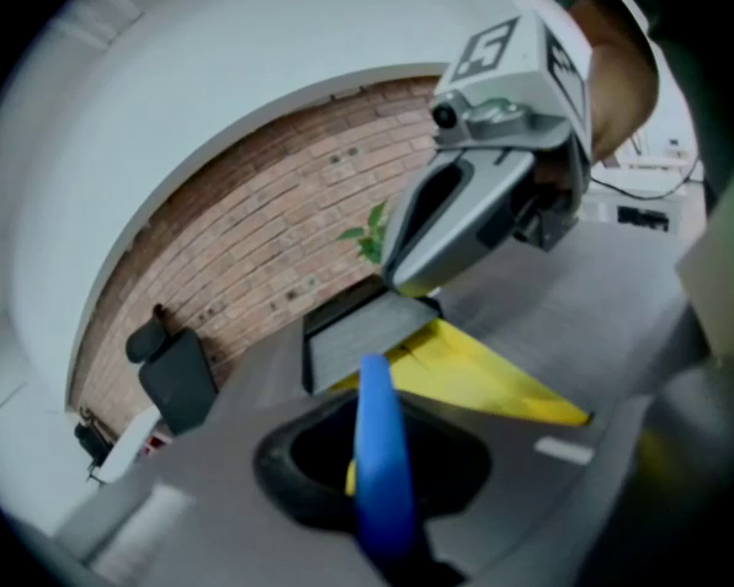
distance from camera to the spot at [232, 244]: 560mm
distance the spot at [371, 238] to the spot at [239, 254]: 506mm
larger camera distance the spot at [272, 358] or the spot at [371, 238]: the spot at [272, 358]
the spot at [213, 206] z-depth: 505mm
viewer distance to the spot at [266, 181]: 528mm
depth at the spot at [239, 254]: 576mm
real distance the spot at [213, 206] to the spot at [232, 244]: 155mm
